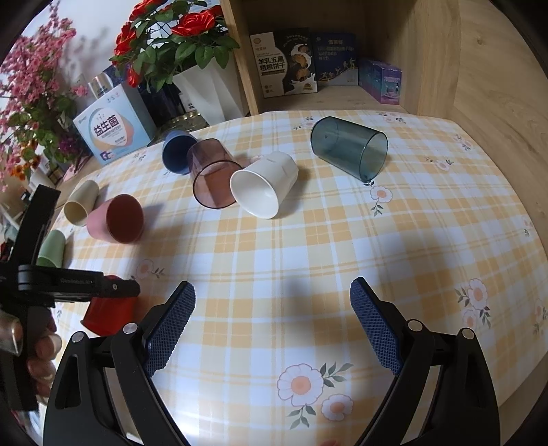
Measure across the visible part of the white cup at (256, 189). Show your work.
Real size ≈ 8.2 cm
Edges: (245, 210), (279, 151)
Size in pixels = √((279 - 245)² + (210 - 151)²) = 68 px
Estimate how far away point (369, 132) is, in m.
0.216
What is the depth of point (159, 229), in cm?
27.4
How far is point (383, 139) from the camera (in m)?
0.223
